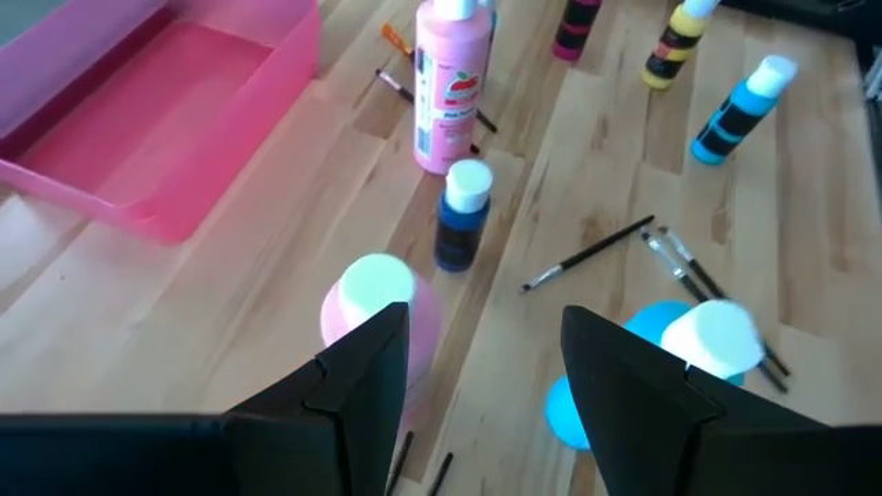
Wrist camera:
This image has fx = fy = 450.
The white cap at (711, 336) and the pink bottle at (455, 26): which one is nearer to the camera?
the white cap
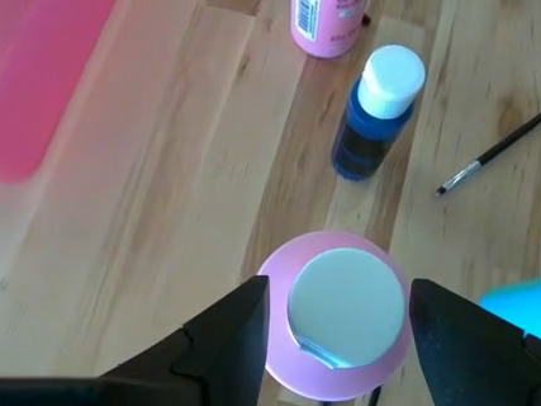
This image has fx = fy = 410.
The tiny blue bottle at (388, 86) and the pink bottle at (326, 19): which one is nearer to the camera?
the tiny blue bottle
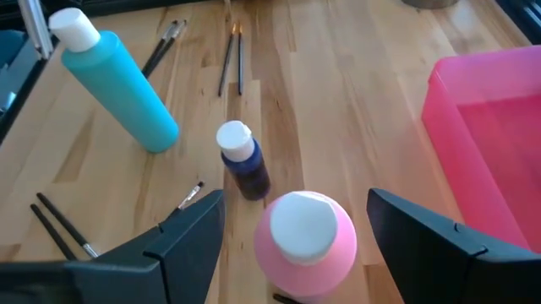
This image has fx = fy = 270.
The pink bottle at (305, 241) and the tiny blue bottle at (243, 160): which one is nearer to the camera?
the pink bottle
